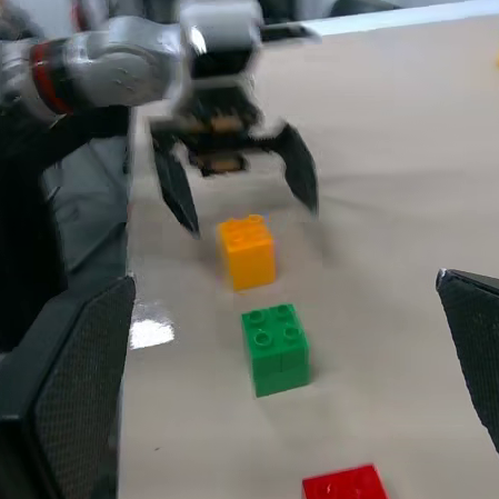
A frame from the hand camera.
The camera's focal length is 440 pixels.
**For the orange-yellow cube @ (x=245, y=239), is its width over 60 millimeters? Yes or no?**
no

**I'd like the distance from the camera to the orange-yellow cube @ (x=245, y=239). (in millimeters)**
287 millimeters

**Let me know the length of the orange-yellow cube @ (x=245, y=239). (in millimeters)**
46 millimeters

